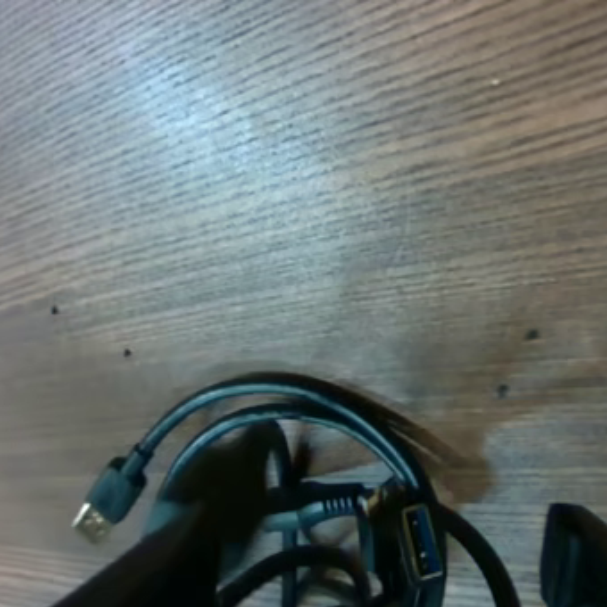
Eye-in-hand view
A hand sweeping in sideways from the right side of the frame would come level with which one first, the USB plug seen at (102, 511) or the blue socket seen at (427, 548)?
the blue socket

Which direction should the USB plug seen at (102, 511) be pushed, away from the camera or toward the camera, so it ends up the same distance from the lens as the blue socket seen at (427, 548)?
toward the camera

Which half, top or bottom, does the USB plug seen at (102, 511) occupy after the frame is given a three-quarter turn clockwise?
bottom

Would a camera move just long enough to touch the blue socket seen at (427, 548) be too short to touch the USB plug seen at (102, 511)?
yes

